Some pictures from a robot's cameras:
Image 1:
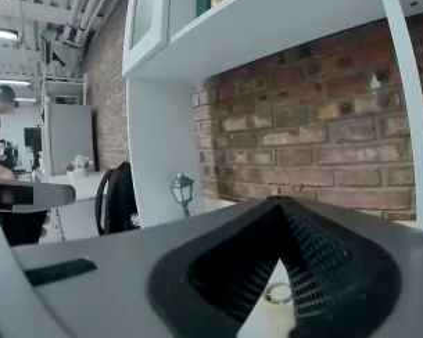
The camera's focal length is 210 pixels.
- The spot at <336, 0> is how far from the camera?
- 217 mm
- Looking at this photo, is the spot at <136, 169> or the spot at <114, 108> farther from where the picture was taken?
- the spot at <114, 108>
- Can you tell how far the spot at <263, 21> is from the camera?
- 311 mm
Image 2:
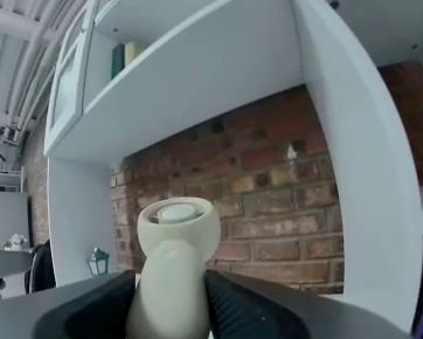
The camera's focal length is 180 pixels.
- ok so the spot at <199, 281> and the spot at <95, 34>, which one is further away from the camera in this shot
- the spot at <95, 34>
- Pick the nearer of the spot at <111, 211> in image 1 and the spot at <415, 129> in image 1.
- the spot at <415, 129> in image 1
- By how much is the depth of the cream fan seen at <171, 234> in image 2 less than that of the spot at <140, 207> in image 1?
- 609 mm
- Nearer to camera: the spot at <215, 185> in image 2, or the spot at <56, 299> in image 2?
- the spot at <56, 299> in image 2
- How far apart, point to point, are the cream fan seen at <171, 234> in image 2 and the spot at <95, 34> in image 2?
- 604 mm
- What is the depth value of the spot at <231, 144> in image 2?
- 503 mm
